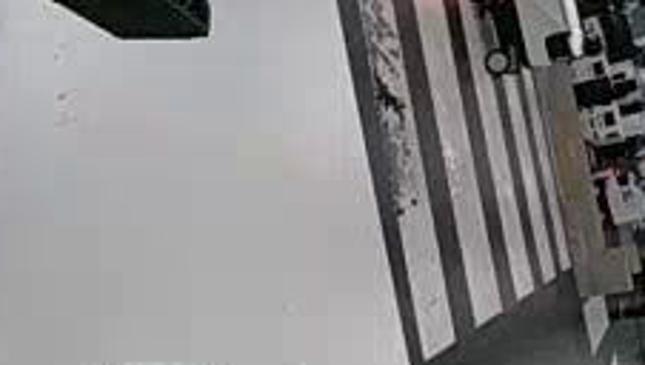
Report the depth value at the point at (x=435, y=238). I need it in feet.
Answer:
10 feet
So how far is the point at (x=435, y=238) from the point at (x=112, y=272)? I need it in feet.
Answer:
9 feet
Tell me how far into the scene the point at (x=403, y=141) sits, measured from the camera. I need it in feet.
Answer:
9 feet
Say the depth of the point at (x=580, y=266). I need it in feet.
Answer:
21 feet
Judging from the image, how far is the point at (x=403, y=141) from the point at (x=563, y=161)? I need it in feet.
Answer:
15 feet
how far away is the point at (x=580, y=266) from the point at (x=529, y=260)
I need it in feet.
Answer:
7 feet
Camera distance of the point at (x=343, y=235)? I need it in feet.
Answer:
2 feet
